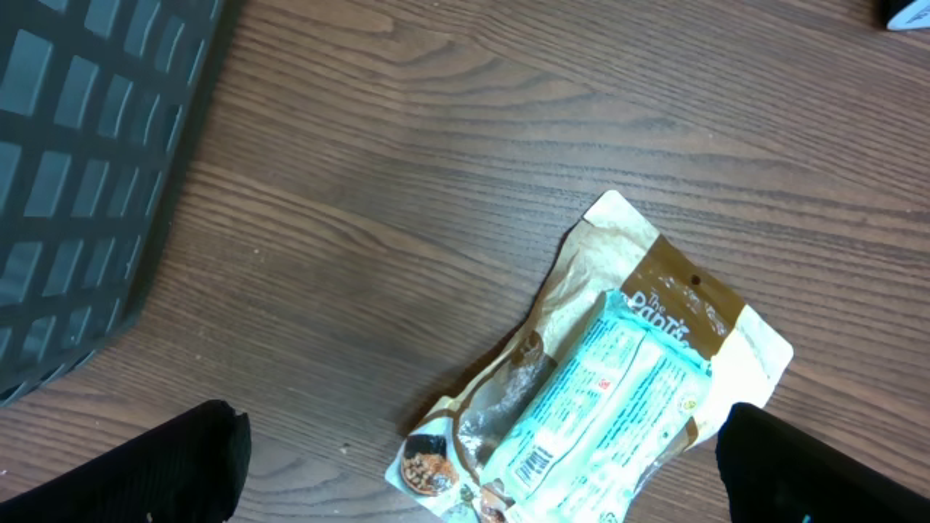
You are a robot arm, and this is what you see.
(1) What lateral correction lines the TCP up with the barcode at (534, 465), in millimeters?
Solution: 37mm right
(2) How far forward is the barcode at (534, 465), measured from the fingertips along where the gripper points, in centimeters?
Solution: 11.0cm
